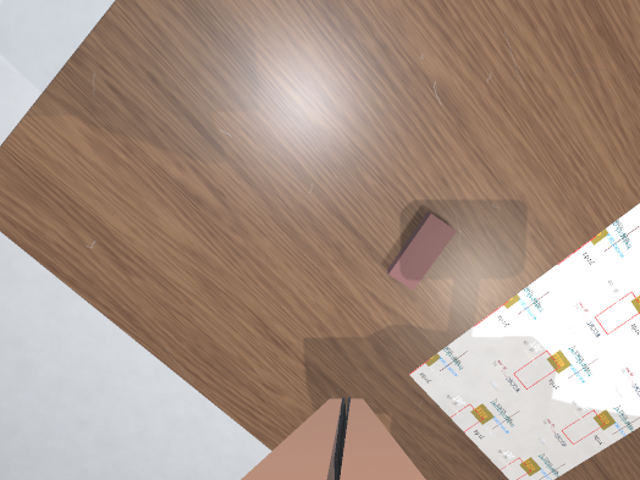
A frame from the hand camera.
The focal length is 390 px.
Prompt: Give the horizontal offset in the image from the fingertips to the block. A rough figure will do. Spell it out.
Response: Forty-nine millimetres to the right

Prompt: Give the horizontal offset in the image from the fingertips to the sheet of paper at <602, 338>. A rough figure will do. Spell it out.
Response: Two hundred twenty-nine millimetres to the right

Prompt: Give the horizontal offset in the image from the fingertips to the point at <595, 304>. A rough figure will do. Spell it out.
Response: Two hundred fifteen millimetres to the right

